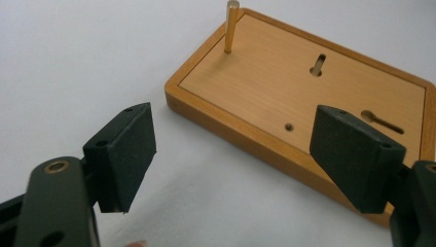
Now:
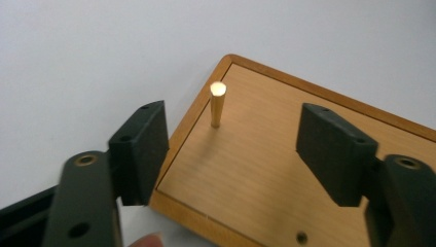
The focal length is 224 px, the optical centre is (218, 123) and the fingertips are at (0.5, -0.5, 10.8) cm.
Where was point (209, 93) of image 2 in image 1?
[224, 31]
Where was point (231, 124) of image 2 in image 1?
[241, 52]
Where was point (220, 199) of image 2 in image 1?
[227, 97]
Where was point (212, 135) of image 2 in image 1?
[224, 57]
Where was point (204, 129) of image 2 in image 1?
[218, 53]
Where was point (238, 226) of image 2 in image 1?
[240, 115]
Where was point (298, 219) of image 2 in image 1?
[288, 116]
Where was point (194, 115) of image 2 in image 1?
[211, 44]
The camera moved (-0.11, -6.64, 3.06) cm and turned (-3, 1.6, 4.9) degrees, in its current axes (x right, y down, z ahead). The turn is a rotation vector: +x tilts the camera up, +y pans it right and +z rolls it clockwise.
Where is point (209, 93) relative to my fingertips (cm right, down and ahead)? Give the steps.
Same point in image 1: (224, 31)
Lens distortion: small
With the camera's turn undone = (224, 31) rotated by (3, -1.6, -4.9) degrees = (209, 17)
Shift in y = 17 - 93 = -76 px
Pixels from centre = 17 - 123 = -106 px
Depth = (focal length × move down - pixels from centre × move ahead) / shift = (224 × (-6.64) - (-106) × 3.06) / (-76) = (-1487.36 - (-324.36)) / (-76) = -1163 / (-76) = 15.3 cm
Right of the camera = (x - centre x) × depth / focal length = (209 - 218) × 15.3 / 224 = -0.6 cm
Down from the camera = (y - centre y) × depth / focal length = (93 - 123) × 15.3 / 224 = -2.0 cm
Offset = (right, down, depth) - fingertips = (-0.6, -2.0, 15.3) - (0.5, -0.5, 10.8) = (-1.1, -1.5, 4.5) cm
Between the fingers? no
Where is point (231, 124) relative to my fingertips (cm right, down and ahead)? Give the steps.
Same point in image 1: (241, 52)
Lens distortion: small
With the camera's turn undone = (241, 52) rotated by (3, -1.6, -4.9) degrees = (228, 38)
Shift in y = 38 - 124 = -86 px
Pixels from centre = 38 - 123 = -85 px
Depth = (focal length × move down - pixels from centre × move ahead) / shift = (224 × (-6.64) - (-85) × 3.06) / (-86) = (-1487.36 - (-260.1)) / (-86) = -1227.26 / (-86) = 14.3 cm
Right of the camera = (x - centre x) × depth / focal length = (231 - 218) × 14.3 / 224 = 0.8 cm
Down from the camera = (y - centre y) × depth / focal length = (124 - 123) × 14.3 / 224 = 0.1 cm
Offset = (right, down, depth) - fingertips = (0.8, 0.1, 14.3) - (0.5, -0.5, 10.8) = (0.3, 0.6, 3.5) cm
Between the fingers? no
